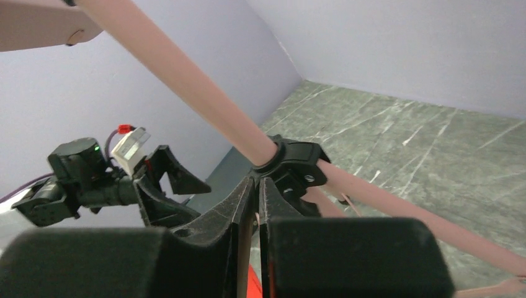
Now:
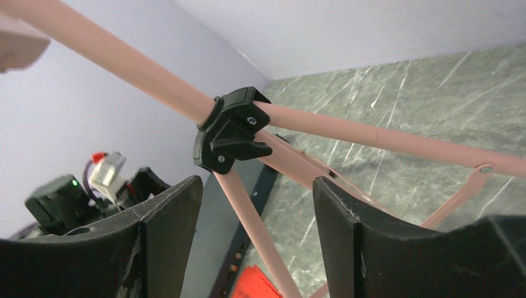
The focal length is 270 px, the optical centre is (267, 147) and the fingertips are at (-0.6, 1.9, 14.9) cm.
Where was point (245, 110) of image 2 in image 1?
[307, 168]
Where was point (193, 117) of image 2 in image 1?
[252, 157]
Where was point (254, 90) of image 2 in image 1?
[319, 148]
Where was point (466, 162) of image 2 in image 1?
[509, 269]
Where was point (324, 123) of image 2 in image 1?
[370, 192]
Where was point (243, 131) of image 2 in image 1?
[298, 186]
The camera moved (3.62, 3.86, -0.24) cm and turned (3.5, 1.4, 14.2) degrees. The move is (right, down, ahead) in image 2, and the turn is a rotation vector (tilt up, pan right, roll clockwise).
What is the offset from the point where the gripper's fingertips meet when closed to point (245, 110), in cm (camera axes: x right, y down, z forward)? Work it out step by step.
In image 1: (307, 168)
Lens distortion: small
With the camera's turn undone = (307, 168) rotated by (-3.5, -1.4, -14.2) degrees = (307, 175)
Parallax in y = 175 - 110 = 65 px
Pixels from centre = 175 - 147 = 28 px
Depth = (focal length * move down - pixels from centre * move ahead) / parallax = (270 * 3.86 - 28 * (-0.24)) / 65 = (1042.2 - (-6.72)) / 65 = 1048.92 / 65 = 16.1 cm
Right of the camera = (x - centre x) * depth / focal length = (245 - 267) * 16.1 / 270 = -1.3 cm
Down from the camera = (y - centre y) * depth / focal length = (110 - 147) * 16.1 / 270 = -2.2 cm
Offset = (right, down, depth) - fingertips = (-1.3, -2.2, 16.1) - (-0.6, 1.9, 14.9) = (-0.7, -4.1, 1.2) cm
Would closing now pinch that exact spot? no
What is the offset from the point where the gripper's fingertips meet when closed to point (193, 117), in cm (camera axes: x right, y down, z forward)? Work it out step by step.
In image 1: (252, 157)
Lens distortion: small
With the camera's turn undone = (252, 157) rotated by (-3.5, -1.4, -14.2) degrees = (250, 178)
Parallax in y = 178 - 117 = 61 px
Pixels from centre = 178 - 147 = 31 px
Depth = (focal length * move down - pixels from centre * move ahead) / parallax = (270 * 3.86 - 31 * (-0.24)) / 61 = (1042.2 - (-7.44)) / 61 = 1049.64 / 61 = 17.2 cm
Right of the camera = (x - centre x) * depth / focal length = (193 - 267) * 17.2 / 270 = -4.7 cm
Down from the camera = (y - centre y) * depth / focal length = (117 - 147) * 17.2 / 270 = -1.9 cm
Offset = (right, down, depth) - fingertips = (-4.7, -1.9, 17.2) - (-0.6, 1.9, 14.9) = (-4.1, -3.8, 2.3) cm
Would closing now pinch that exact spot? no
